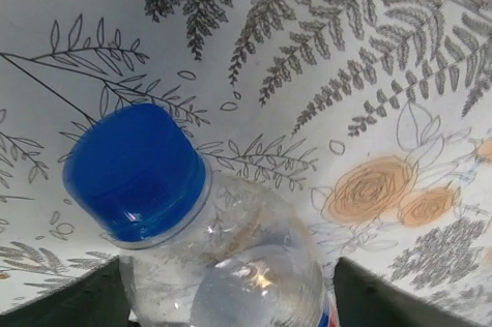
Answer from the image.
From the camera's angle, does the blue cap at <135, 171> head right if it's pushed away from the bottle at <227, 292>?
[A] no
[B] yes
[A] no
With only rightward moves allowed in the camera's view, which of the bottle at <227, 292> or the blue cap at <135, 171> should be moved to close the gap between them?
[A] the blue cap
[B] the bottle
[A] the blue cap
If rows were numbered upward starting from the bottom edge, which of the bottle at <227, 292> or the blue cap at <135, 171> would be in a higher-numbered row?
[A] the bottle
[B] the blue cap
[B] the blue cap
